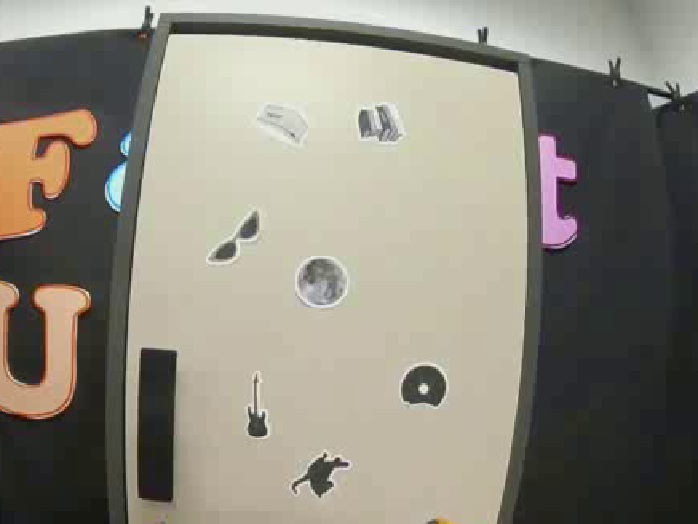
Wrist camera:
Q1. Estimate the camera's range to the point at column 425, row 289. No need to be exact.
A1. Roughly 420 millimetres.

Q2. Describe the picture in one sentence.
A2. A beige panel with a dark frame and a black handle has black-and-white stickers on it, including sunglasses, a moon and a guitar, with colorful letters on the dark backdrop around it.

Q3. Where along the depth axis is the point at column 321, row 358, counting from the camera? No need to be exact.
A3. Roughly 400 millimetres.

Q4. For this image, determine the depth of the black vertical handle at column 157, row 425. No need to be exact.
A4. Roughly 361 millimetres.

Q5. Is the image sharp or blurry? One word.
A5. Blurry

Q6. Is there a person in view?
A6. No, nobody is visible.

